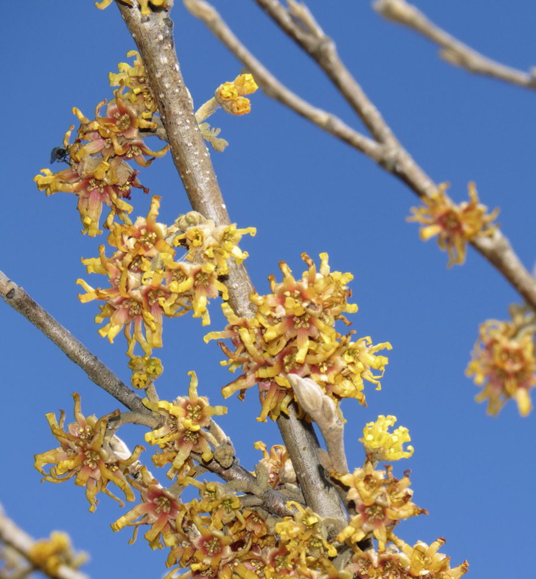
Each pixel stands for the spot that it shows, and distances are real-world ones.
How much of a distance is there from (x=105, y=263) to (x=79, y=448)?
0.81m

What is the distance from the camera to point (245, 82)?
3369 millimetres

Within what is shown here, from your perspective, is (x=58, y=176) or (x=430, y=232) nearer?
(x=430, y=232)

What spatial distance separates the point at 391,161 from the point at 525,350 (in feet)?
1.63

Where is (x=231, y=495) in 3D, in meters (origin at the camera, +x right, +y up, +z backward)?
(-0.15, -0.85, -2.97)

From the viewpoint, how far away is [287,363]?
2891 millimetres

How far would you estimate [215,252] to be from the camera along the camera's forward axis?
2.86m

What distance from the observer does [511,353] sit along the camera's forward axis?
157 cm

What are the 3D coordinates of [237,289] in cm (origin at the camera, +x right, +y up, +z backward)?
(-13, 0, -308)

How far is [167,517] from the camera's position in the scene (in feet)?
10.2

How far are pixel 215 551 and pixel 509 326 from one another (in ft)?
6.28

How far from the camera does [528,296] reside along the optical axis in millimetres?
1505

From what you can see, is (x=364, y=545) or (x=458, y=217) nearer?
(x=458, y=217)

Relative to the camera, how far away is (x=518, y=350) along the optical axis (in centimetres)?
155

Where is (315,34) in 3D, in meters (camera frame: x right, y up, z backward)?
(0.10, 0.56, -1.58)

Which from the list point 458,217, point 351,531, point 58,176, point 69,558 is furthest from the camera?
point 58,176

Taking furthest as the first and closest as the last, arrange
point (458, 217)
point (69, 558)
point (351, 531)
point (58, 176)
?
point (58, 176)
point (351, 531)
point (458, 217)
point (69, 558)

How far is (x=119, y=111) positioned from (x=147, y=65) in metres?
0.26

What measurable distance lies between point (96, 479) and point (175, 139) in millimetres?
1490

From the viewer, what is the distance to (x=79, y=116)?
3258 millimetres

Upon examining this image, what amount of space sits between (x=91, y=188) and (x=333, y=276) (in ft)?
3.89

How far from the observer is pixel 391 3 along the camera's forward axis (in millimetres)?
1305

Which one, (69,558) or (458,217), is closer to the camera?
(69,558)
